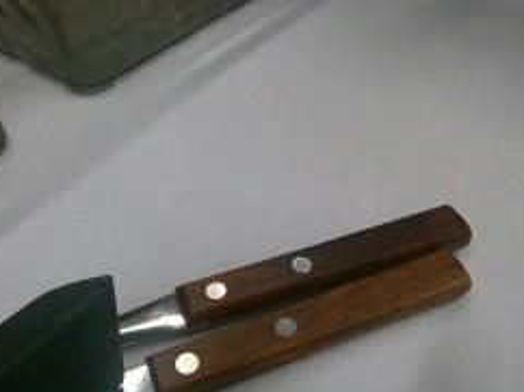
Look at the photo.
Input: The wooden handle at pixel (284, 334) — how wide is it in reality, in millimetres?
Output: 14 millimetres or so.
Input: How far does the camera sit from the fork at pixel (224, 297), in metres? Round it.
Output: The camera is 0.13 metres from the fork at pixel (224, 297).
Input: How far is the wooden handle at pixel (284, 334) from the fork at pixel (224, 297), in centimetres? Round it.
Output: Looks like 2 centimetres.
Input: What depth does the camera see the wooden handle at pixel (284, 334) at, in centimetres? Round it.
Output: Approximately 13 centimetres.
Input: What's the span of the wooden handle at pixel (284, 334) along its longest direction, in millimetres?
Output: I'd put the wooden handle at pixel (284, 334) at 98 millimetres.
